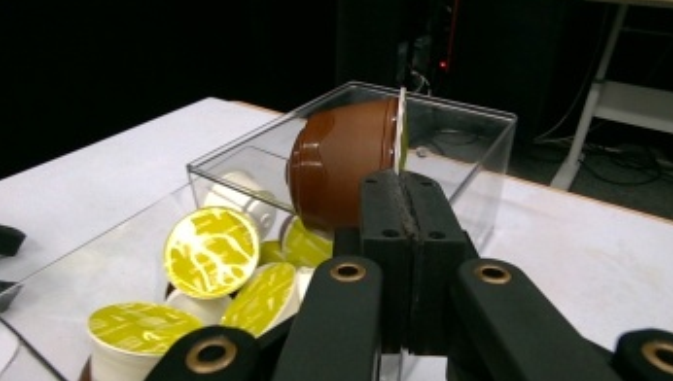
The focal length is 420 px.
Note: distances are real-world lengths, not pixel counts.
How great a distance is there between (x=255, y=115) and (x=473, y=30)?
4.559 ft

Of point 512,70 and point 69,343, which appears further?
point 512,70

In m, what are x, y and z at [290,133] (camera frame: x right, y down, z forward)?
(-0.035, -0.044, 0.329)

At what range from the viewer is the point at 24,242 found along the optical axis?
1.261 ft

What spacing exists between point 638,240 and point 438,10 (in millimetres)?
1761

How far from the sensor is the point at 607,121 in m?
1.880

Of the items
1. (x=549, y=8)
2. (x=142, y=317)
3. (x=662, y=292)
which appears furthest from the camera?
(x=549, y=8)

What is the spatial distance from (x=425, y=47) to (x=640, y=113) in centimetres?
90.6

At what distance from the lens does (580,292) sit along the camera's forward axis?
31.1 centimetres

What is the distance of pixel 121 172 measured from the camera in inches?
19.01

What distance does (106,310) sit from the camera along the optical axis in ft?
0.690

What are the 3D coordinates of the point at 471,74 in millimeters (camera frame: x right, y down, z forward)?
(570, -487, 1747)

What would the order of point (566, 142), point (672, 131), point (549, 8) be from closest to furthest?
1. point (549, 8)
2. point (672, 131)
3. point (566, 142)

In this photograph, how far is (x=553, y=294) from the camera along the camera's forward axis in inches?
12.23

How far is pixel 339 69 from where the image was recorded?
1483 millimetres

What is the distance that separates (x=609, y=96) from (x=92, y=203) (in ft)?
5.768

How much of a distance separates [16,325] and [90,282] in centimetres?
3.6

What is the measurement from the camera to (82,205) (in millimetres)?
431

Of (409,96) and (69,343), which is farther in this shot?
(409,96)

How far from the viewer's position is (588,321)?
0.950ft

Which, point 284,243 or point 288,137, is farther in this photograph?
point 288,137

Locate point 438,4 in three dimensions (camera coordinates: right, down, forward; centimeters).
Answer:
(46.1, -83.6, 187.5)

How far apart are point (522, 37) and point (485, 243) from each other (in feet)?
4.421
